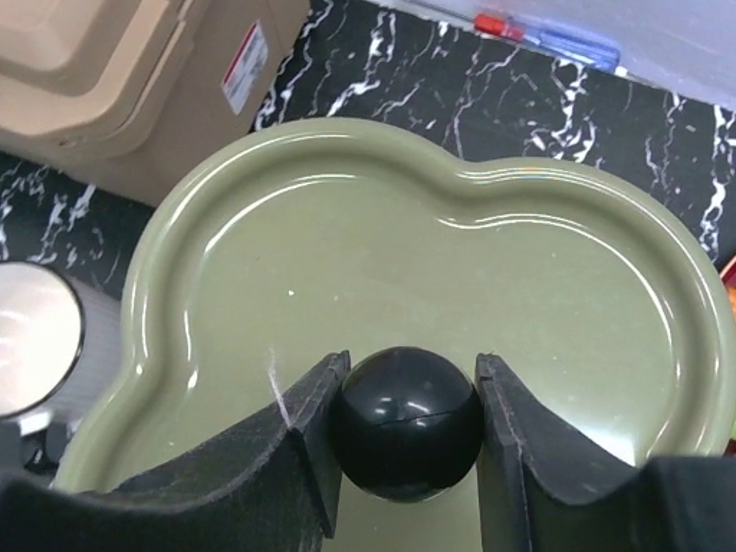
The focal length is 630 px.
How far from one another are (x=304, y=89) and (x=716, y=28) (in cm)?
30.8

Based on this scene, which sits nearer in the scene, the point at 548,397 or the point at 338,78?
the point at 548,397

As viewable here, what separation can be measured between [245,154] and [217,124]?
24.2cm

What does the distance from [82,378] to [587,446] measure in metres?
0.337

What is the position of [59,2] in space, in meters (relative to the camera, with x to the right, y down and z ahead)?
(-0.123, -0.111, 0.270)

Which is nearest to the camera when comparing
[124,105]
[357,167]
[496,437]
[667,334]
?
[496,437]

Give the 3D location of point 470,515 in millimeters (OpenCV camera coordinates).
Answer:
(29, 68, 172)

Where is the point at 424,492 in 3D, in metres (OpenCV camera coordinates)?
(0.012, 0.044, 0.124)

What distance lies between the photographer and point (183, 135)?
0.377 meters

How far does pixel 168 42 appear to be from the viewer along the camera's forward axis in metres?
0.309

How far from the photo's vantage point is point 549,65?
0.484m

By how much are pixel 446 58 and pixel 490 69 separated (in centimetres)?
3.6

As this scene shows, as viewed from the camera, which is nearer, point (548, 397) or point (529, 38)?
point (548, 397)

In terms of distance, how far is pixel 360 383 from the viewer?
12.6 centimetres

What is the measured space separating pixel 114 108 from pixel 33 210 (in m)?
0.240

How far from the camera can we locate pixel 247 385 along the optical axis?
18.8 centimetres

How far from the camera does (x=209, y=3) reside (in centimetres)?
34.6

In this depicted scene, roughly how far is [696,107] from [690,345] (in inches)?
14.52

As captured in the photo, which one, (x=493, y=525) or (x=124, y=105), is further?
(x=124, y=105)

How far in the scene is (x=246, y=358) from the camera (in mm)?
190

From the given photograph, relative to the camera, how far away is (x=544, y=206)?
18.7cm

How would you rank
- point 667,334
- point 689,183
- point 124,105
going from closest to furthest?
point 667,334 < point 124,105 < point 689,183

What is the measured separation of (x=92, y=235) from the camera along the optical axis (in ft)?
1.567
